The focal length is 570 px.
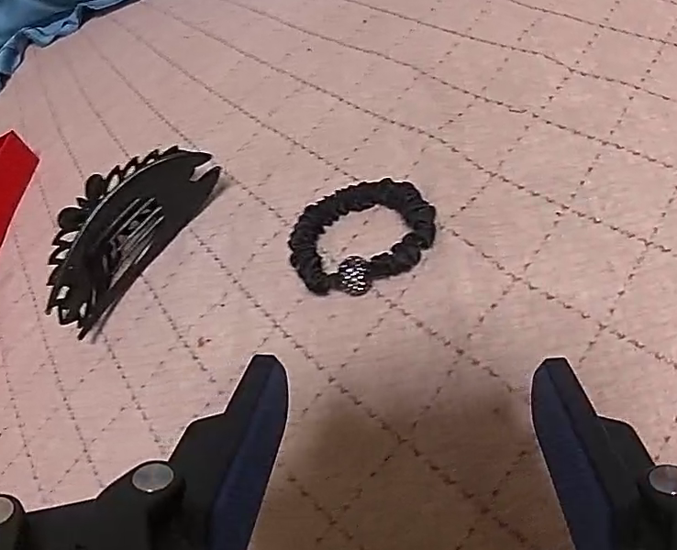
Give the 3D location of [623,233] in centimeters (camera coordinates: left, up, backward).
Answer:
(-9.6, 1.3, -17.3)

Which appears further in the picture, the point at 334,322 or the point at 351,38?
the point at 351,38

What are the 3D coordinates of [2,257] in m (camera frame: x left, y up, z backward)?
(0.239, 0.007, -0.347)

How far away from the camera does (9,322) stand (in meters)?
0.300

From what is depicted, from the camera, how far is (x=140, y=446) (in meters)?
0.209

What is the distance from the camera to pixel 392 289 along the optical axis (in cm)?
20.4

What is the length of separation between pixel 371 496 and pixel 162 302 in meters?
0.137

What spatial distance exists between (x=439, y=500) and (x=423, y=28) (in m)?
0.239

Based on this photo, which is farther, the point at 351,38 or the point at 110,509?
the point at 351,38

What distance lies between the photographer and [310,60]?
1.020ft

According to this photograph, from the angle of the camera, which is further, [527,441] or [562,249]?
[562,249]

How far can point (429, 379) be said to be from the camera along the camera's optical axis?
0.177 meters

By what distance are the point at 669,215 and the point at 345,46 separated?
0.209m

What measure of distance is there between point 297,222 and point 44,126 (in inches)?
13.09

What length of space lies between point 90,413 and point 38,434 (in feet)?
0.121

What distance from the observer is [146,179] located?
253 mm

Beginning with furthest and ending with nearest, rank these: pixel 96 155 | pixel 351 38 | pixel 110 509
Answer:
1. pixel 96 155
2. pixel 351 38
3. pixel 110 509

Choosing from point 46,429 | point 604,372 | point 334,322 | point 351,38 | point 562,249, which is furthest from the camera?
point 351,38

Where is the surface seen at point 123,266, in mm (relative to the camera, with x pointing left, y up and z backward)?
(106, 3, -264)

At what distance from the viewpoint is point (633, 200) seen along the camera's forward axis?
0.178 meters

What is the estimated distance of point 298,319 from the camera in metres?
0.214

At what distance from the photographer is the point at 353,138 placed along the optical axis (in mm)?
259

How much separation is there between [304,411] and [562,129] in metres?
0.148
